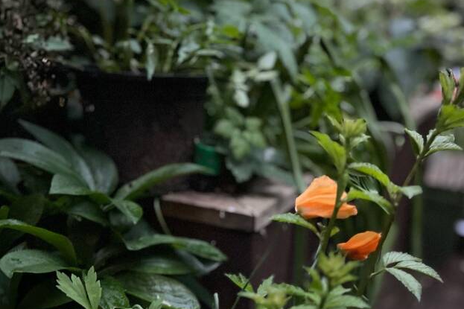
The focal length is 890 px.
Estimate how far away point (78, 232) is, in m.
1.09
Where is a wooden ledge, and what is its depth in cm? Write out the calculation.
Pixel: (232, 205)
Edge pixels: (162, 210), (293, 201)
Apparent span = √((293 - 162)² + (210 - 201)²) = 131 px
Real span ≈ 18.3 cm
Depth = focal length · real span / apparent span = 890 · 18.3 / 131 = 124.3 cm
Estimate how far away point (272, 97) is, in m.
1.36
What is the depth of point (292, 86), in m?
1.40
